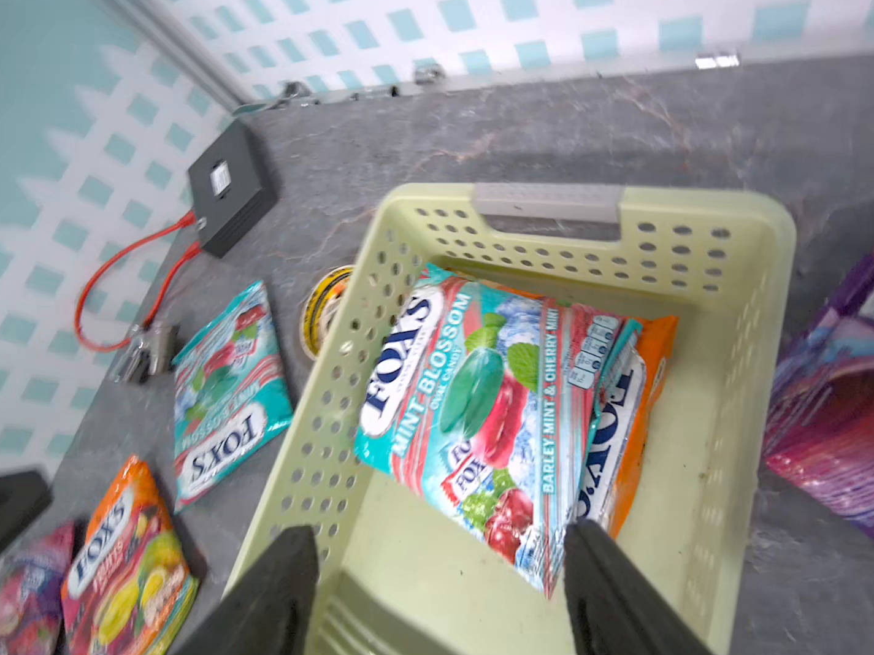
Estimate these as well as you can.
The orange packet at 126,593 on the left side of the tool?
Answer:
Yes.
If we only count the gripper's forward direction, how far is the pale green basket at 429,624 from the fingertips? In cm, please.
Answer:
8.3 centimetres.
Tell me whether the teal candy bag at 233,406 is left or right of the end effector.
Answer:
Left.
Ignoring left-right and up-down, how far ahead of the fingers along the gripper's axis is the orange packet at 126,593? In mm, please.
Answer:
154 millimetres.
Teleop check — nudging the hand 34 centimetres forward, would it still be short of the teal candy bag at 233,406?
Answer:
No.
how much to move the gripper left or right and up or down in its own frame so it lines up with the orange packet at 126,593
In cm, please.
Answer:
26.8 centimetres left, 26.2 centimetres down.
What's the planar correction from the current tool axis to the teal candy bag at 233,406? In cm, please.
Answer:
18.5 centimetres left, 13.7 centimetres down.
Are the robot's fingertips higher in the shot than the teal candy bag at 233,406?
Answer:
No.
